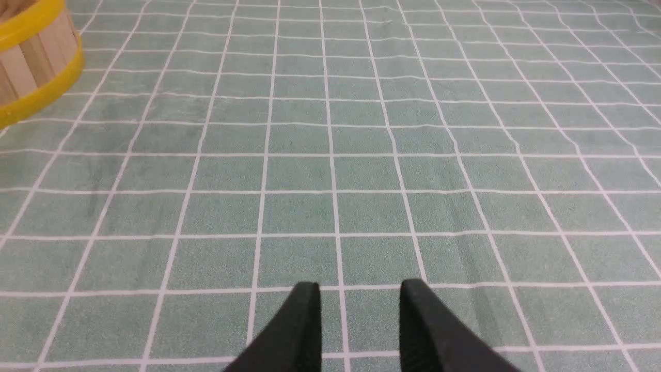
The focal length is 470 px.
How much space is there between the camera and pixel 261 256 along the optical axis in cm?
28.0

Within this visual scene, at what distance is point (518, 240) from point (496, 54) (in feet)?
0.873

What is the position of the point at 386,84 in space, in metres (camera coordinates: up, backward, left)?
(0.102, -0.436, -0.043)

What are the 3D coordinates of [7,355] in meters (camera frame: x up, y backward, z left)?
(-0.078, -0.227, 0.162)

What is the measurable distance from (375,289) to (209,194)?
13.1cm

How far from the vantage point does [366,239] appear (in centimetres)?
29.4

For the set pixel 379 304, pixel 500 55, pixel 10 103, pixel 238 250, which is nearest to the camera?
pixel 379 304

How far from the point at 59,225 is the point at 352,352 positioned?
0.196 meters

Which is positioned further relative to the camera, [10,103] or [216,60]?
[216,60]

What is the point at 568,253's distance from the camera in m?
0.293

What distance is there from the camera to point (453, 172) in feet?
1.138

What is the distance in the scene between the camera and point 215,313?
250 mm

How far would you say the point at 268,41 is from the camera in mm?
487

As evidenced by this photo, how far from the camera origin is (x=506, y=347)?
24.4cm

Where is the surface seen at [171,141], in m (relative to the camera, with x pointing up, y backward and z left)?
(0.040, -0.356, 0.128)

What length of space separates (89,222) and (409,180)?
0.213 m

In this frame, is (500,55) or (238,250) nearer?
(238,250)

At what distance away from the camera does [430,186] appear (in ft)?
1.095

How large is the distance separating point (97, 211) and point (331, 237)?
0.492 feet

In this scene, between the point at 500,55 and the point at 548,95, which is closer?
the point at 548,95

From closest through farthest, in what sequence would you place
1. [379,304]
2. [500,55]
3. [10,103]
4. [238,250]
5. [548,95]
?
1. [379,304]
2. [238,250]
3. [10,103]
4. [548,95]
5. [500,55]

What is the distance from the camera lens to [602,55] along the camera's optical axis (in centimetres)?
50.3

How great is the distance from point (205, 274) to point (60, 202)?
0.117m
